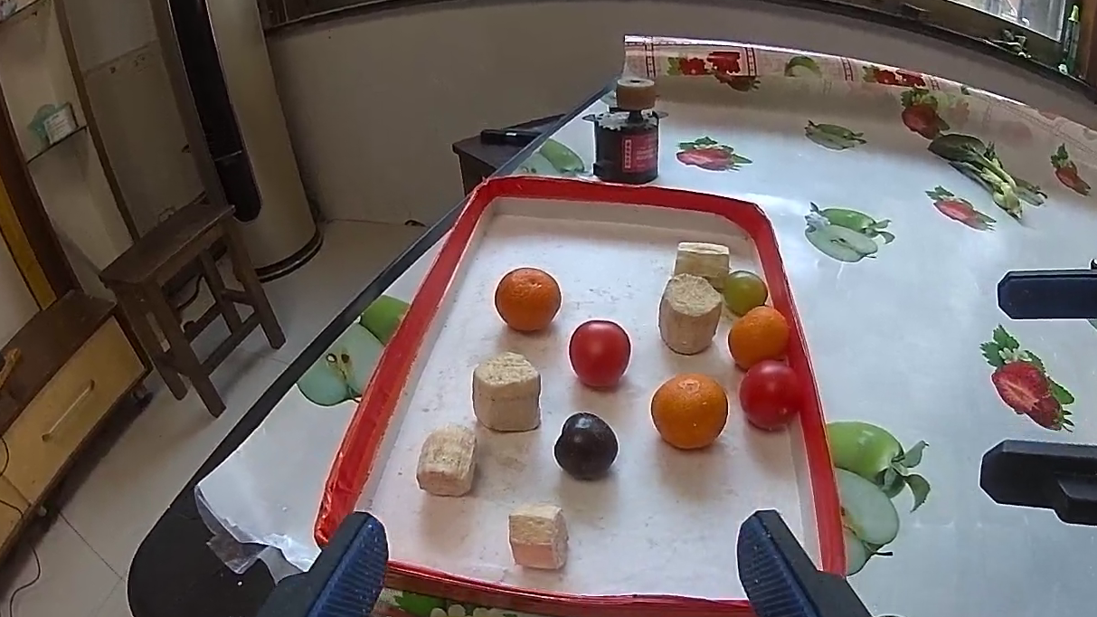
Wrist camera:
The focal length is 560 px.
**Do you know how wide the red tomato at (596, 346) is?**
approx. 3.0 centimeters

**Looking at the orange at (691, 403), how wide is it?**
approx. 3.5 centimeters

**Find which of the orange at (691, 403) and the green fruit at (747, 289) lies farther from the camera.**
the green fruit

